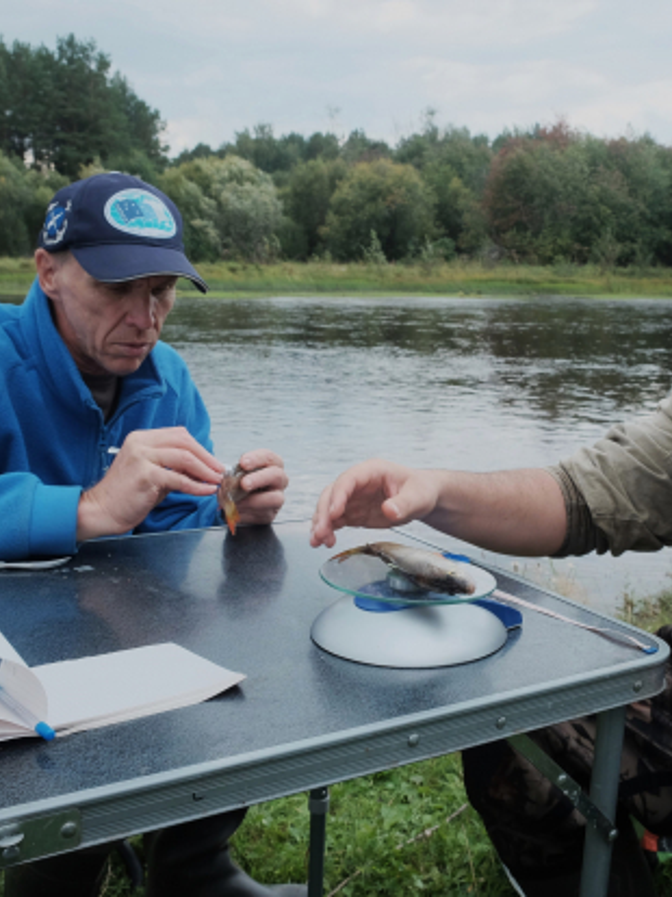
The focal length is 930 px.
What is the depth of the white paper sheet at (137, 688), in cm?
142.9
